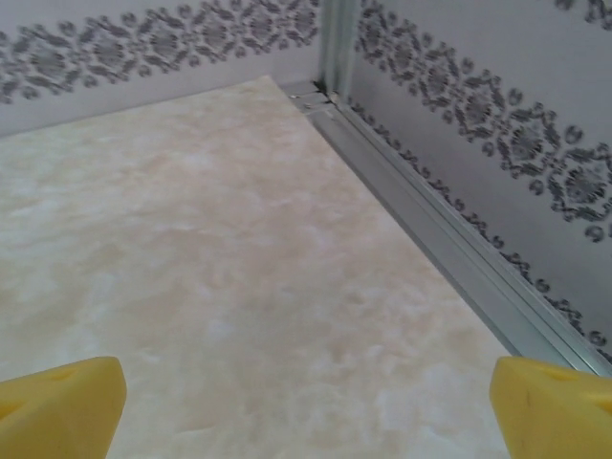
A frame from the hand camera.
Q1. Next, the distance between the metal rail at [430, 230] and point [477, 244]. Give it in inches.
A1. Roughly 2.0 in in a straight line.

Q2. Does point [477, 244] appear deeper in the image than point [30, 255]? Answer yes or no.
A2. yes

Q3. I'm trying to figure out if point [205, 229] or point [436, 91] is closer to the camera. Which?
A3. That would be point [205, 229].

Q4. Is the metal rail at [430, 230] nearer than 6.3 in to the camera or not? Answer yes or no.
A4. no

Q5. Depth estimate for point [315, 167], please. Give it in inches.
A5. About 15.8 in from the camera.

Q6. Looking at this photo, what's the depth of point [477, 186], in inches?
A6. Point [477, 186] sits about 15.3 in away.

